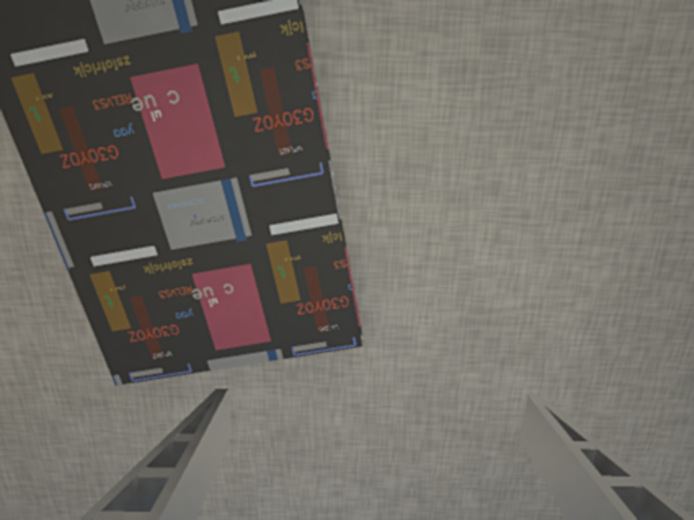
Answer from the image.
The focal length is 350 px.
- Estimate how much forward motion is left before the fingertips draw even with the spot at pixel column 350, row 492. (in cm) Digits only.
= 12.7
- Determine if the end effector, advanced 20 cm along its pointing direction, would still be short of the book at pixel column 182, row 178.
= nope
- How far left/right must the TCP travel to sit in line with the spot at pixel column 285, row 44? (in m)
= left 0.040
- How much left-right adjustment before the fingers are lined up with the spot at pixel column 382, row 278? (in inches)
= right 0.6
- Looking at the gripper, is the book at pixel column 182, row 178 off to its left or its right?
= left
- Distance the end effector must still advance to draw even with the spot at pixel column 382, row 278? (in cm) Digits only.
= 13.0
